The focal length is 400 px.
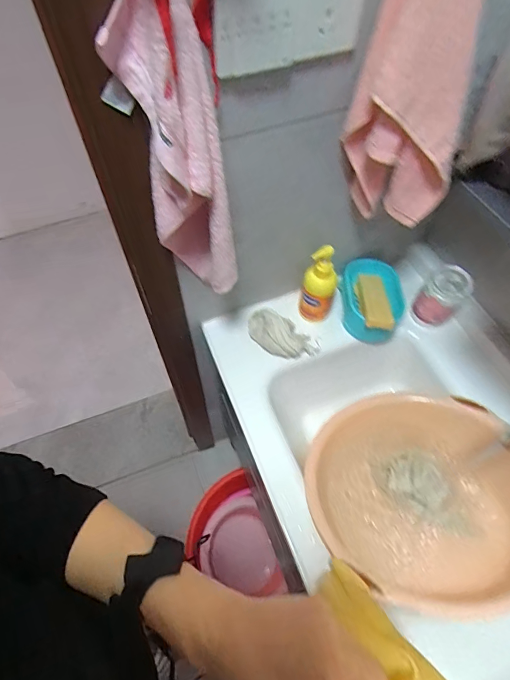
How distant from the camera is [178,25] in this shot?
0.325 m

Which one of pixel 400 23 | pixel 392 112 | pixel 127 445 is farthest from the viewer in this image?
pixel 127 445

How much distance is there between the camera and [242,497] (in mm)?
1277

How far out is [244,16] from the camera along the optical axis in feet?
1.226

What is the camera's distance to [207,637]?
280mm

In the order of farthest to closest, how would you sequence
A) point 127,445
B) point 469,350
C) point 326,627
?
point 127,445 > point 469,350 > point 326,627

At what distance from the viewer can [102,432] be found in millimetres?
1524

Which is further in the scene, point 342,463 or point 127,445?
point 127,445

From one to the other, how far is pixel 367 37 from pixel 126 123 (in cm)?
28.9

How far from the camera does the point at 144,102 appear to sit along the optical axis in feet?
1.260

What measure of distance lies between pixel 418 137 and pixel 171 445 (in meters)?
1.283

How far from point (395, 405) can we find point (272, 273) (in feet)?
1.128

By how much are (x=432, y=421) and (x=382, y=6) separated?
64.4 cm

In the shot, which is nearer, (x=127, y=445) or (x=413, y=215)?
(x=413, y=215)

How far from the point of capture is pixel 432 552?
0.690 m

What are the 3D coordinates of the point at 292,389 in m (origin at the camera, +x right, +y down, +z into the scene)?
(0.071, 0.099, 0.802)

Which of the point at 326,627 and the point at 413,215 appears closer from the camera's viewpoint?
the point at 326,627

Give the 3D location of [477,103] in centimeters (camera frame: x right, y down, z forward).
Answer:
(25.3, -27.0, 47.4)

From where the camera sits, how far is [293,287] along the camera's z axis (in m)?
0.853

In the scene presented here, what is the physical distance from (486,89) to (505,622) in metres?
0.767

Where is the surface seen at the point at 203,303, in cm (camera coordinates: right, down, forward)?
(-10.3, -7.2, 78.7)

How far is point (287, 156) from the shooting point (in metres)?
0.573

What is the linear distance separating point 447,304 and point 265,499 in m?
0.827
